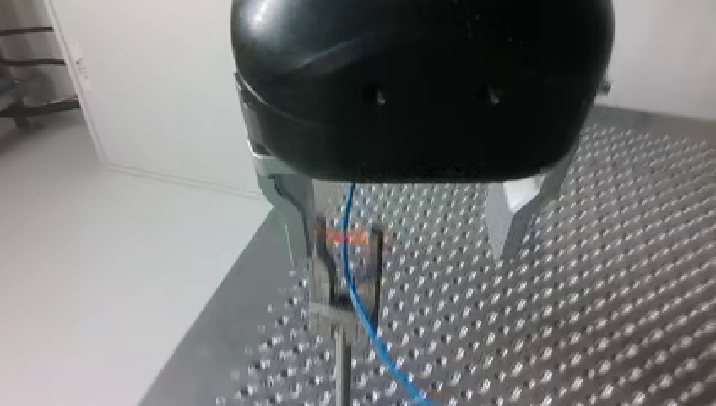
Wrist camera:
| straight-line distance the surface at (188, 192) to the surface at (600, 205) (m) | 1.4 |
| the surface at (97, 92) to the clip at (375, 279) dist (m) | 1.6 |
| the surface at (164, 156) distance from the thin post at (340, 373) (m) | 1.5 |
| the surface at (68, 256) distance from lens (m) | 1.4 |
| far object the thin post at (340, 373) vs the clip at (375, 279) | thin post |
